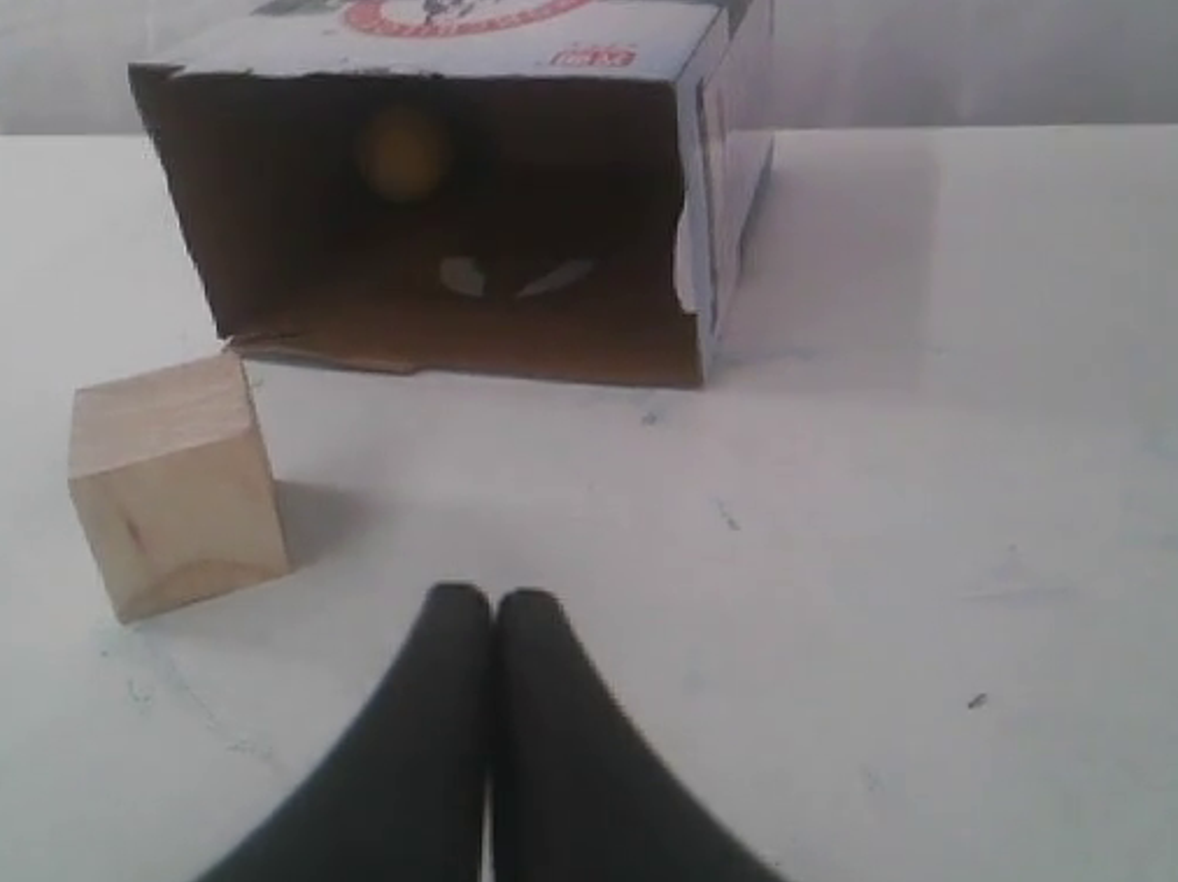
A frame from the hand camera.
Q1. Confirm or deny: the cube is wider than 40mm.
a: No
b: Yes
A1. b

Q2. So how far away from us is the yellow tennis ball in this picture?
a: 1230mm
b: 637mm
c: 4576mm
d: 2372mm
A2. b

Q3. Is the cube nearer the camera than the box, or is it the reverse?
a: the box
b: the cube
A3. b

